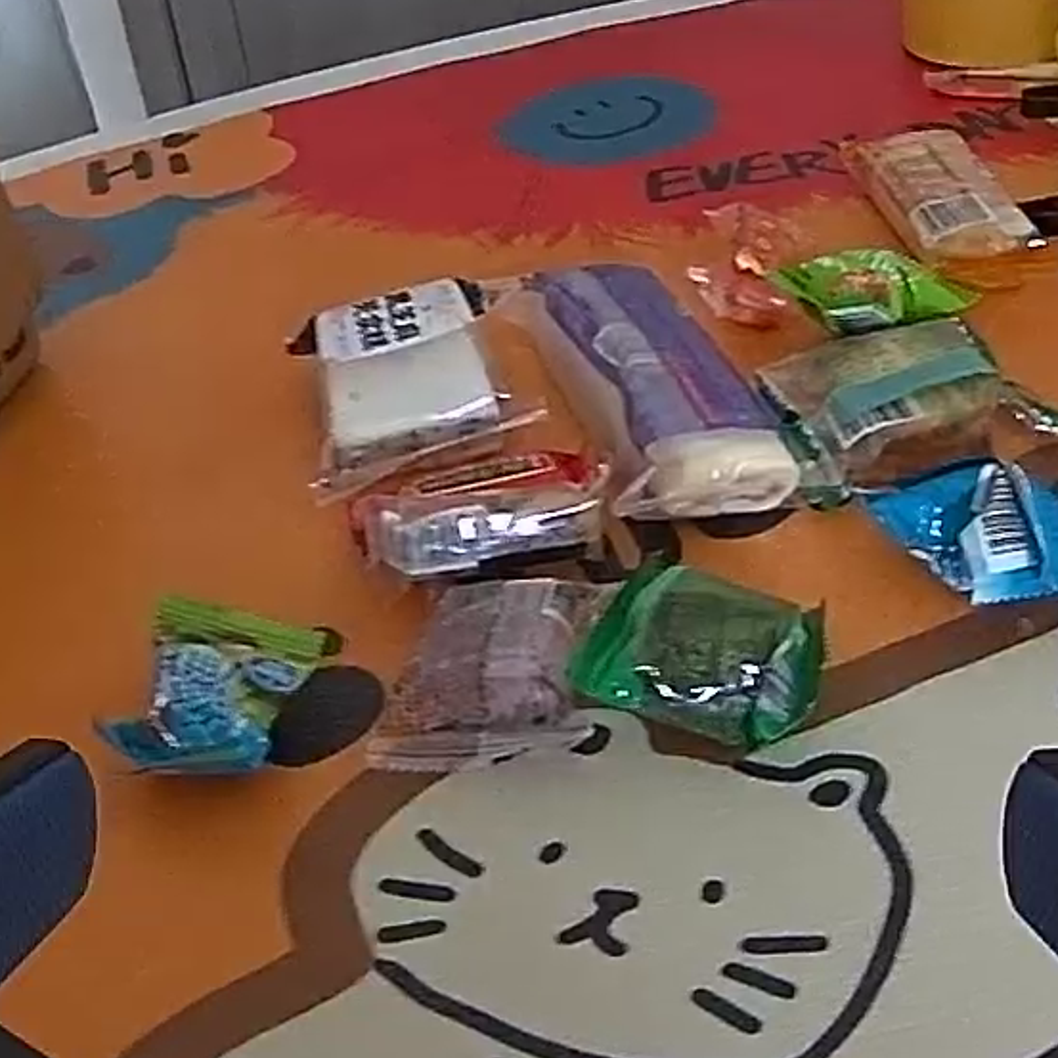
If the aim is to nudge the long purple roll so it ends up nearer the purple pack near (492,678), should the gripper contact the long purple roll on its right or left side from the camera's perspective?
right

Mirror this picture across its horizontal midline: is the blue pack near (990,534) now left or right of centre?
right

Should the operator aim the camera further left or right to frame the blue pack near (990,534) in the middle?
right

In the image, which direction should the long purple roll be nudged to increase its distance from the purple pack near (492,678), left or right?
right

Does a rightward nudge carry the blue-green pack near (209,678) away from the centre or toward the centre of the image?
toward the centre

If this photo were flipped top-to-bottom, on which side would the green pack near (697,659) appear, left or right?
right

